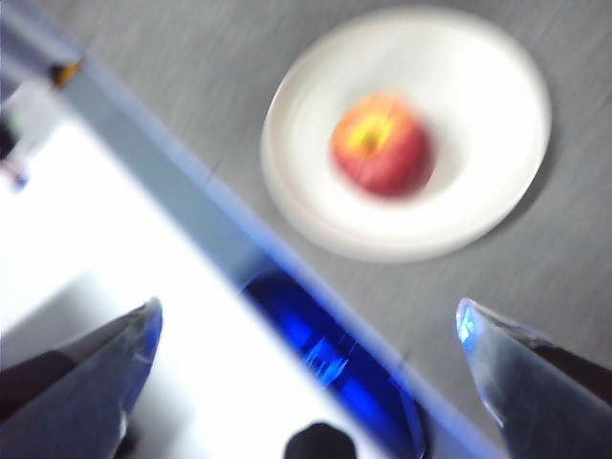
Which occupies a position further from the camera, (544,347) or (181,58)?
(181,58)

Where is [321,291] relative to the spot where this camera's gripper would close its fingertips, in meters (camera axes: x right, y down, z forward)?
(0.006, 0.021, 0.186)

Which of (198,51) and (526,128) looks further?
(198,51)

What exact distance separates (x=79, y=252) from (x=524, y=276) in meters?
0.355

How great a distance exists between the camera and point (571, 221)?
0.951ft

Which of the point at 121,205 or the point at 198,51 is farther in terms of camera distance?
the point at 198,51

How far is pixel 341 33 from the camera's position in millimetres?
355

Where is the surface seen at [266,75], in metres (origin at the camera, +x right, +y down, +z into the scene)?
(-0.042, -0.135, 0.382)

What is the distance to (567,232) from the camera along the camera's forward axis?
0.288m

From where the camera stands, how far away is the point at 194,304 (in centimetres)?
33.9

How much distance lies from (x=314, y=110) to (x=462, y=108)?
116 millimetres

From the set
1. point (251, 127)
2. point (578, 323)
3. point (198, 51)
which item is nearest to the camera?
point (578, 323)

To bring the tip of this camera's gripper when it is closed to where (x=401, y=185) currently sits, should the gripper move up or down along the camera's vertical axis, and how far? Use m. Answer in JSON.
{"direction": "up", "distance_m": 0.053}

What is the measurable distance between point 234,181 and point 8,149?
243mm

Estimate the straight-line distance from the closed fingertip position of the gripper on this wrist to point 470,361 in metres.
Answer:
0.048

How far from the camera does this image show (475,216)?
0.294 meters

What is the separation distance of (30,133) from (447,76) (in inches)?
15.59

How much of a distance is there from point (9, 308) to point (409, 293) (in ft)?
1.144

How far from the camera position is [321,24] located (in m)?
0.383

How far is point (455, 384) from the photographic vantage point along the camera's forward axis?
0.921 feet

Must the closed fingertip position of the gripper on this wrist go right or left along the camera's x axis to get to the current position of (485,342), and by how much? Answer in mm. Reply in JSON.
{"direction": "right", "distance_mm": 46}

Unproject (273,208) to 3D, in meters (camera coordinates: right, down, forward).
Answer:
(-0.033, -0.015, 0.347)

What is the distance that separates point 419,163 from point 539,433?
0.632 feet

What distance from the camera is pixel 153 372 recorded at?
1.093ft

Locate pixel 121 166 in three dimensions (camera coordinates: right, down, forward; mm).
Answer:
(-178, -57, 402)

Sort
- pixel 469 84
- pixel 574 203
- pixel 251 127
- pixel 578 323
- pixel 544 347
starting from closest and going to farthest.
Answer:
pixel 544 347, pixel 578 323, pixel 574 203, pixel 469 84, pixel 251 127

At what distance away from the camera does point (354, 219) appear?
322 millimetres
